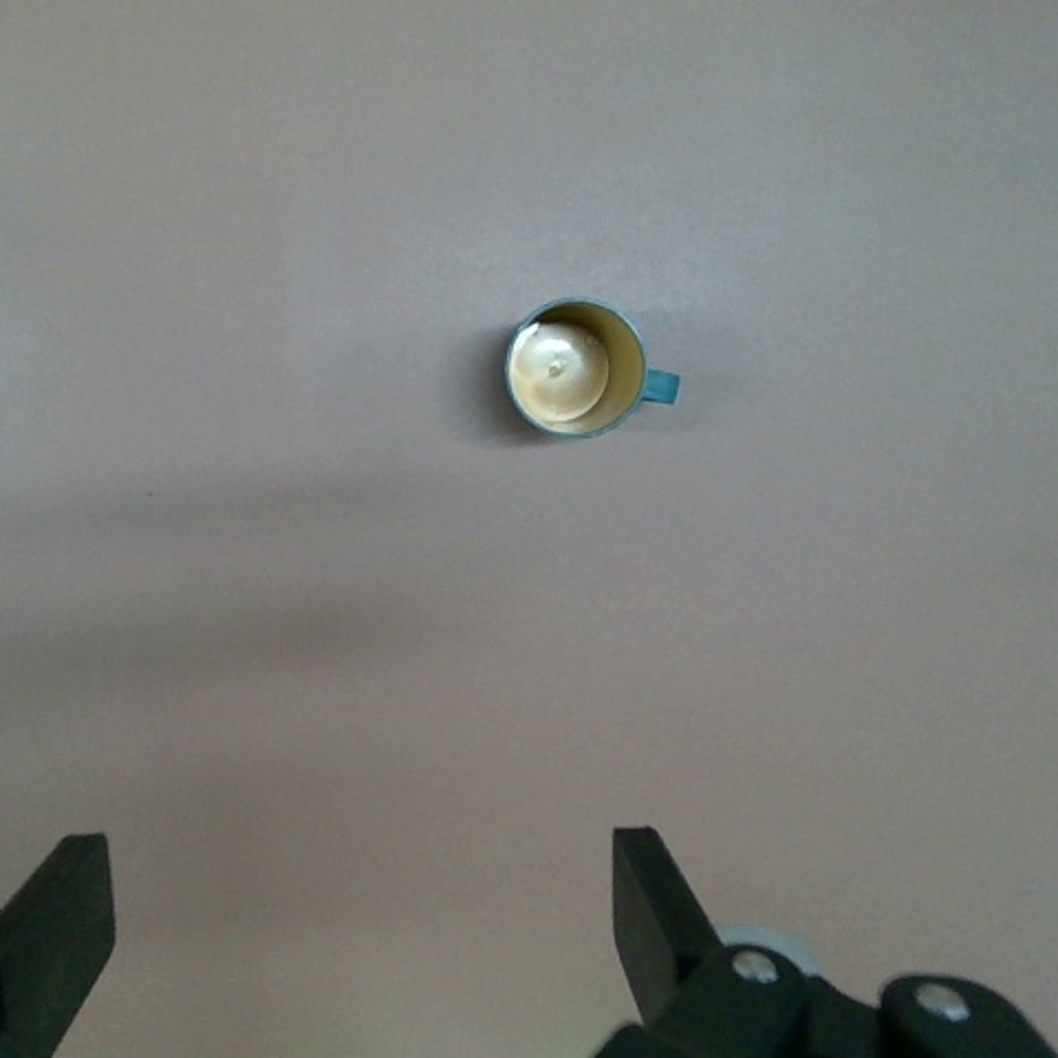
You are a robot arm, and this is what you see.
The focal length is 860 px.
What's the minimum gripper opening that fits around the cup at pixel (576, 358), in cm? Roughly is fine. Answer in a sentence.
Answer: In reality, the cup at pixel (576, 358) is 9 cm wide.
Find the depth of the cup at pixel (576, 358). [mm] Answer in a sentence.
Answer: From the lens, the cup at pixel (576, 358) is about 586 mm away.
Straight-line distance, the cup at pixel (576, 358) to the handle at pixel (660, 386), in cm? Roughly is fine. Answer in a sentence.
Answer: The direct distance between the cup at pixel (576, 358) and the handle at pixel (660, 386) works out to 6 cm.
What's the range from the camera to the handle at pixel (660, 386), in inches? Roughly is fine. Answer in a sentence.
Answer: The range from the camera to the handle at pixel (660, 386) is 22 in.
